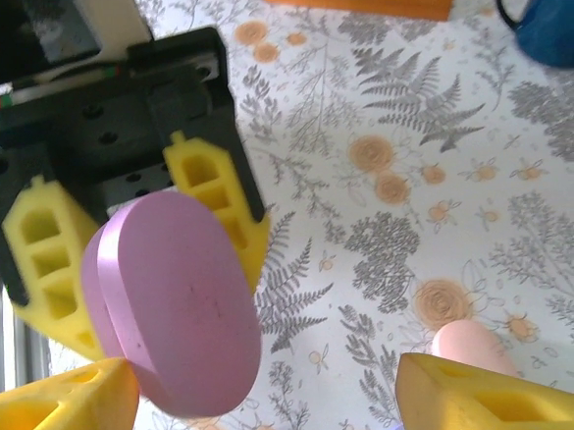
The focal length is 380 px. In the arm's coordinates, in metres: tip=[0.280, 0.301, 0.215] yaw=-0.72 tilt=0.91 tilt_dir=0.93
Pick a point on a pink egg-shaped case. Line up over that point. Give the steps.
Pink egg-shaped case: pixel (466, 348)
Spot straight below the gripper: (296, 404)
Gap right in the image ≈ 0.115 m
Gap up in the image ≈ 0.031 m
Image right, in the arm's axes = (cos(yaw), sin(yaw)) = (cos(-0.72), sin(-0.72)) = (0.752, -0.659)
Image up, in the arm's axes = (-sin(yaw), cos(yaw)) = (0.659, 0.752)
Move = gap right × image right + gap up × image up = 0.115 × (0.752, -0.659) + 0.031 × (0.659, 0.752) = (0.107, -0.052) m
Goal = tip + move = (0.280, 0.301) + (0.107, -0.052) = (0.387, 0.249) m
Length of the move = √(0.107² + (-0.052)²) = 0.119 m
Already lined up (within 0.02 m)? 0.119 ≥ 0.02, so no
